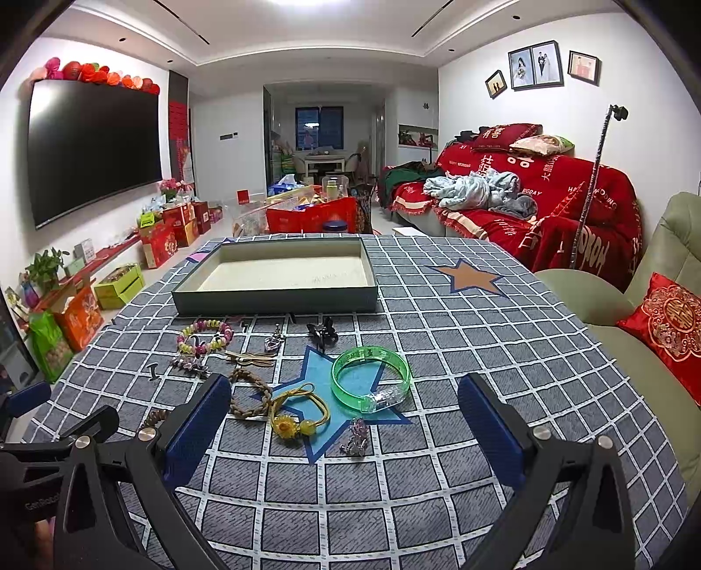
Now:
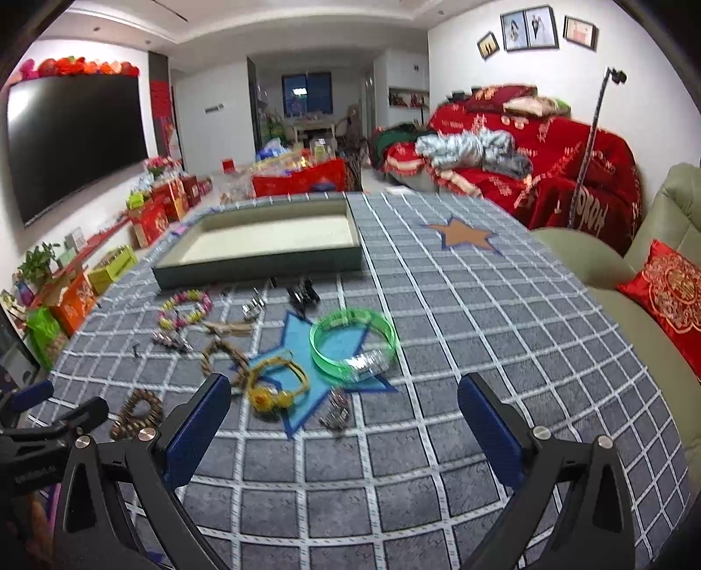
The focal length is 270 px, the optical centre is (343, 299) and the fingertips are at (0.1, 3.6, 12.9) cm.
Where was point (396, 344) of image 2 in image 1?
[410, 380]
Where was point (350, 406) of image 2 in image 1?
[368, 435]
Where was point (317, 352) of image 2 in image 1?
[337, 384]
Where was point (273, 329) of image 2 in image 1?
[293, 362]
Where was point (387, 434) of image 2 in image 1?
[403, 460]
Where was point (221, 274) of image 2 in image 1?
[241, 305]
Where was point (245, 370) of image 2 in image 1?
[268, 399]
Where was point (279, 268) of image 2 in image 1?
[298, 304]
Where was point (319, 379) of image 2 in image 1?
[339, 411]
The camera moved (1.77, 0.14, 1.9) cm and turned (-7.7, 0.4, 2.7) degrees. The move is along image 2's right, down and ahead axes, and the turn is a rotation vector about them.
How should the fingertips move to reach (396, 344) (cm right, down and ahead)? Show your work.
Match in image 1: (410, 380)
Lens distortion: too large to triangulate
Depth by eye ≈ 23.7 cm
Right of the camera ≈ 4.8 cm
Down from the camera ≈ 4.0 cm
Offset = (right, down, depth) − fingertips = (4.8, 4.0, 23.7) − (0.1, 3.6, 12.9) = (4.7, 0.4, 10.8) cm
Would closing now pinch that exact spot? no
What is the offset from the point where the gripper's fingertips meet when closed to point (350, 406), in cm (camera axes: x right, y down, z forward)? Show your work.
Match in image 1: (368, 435)
Lens distortion: too large to triangulate
Depth by eye ≈ 19.0 cm
Right of the camera ≈ 0.5 cm
Down from the camera ≈ 7.9 cm
Offset = (right, down, depth) − fingertips = (0.5, 7.9, 19.0) − (0.1, 3.6, 12.9) = (0.4, 4.3, 6.1) cm
Would closing now pinch that exact spot? no
